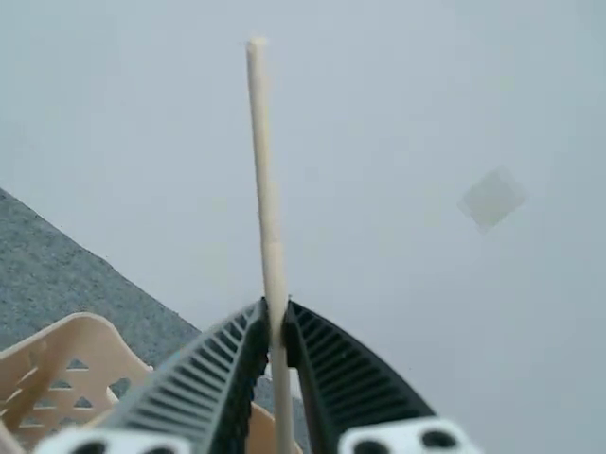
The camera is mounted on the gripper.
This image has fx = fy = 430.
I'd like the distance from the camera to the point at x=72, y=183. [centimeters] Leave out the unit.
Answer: 57.8
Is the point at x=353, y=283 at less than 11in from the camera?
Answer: Nope.
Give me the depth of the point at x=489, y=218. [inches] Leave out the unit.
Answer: 22.5
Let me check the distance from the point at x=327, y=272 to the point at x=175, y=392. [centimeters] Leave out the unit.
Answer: 54.3
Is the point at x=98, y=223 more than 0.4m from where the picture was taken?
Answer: Yep.
